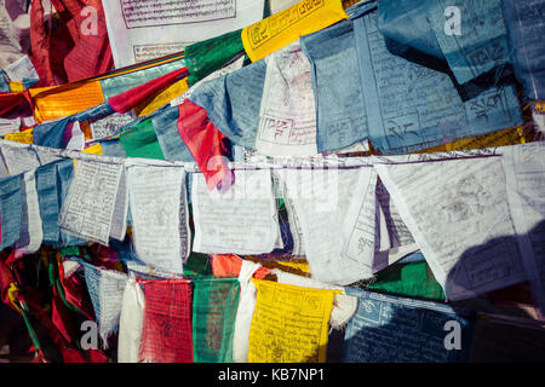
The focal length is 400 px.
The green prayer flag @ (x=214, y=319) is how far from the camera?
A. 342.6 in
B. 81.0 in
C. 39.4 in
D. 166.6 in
C.
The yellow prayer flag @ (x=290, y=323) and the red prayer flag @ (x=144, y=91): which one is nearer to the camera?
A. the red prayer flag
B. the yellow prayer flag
B.
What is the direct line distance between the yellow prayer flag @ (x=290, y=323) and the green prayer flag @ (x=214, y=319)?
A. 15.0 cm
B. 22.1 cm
B.
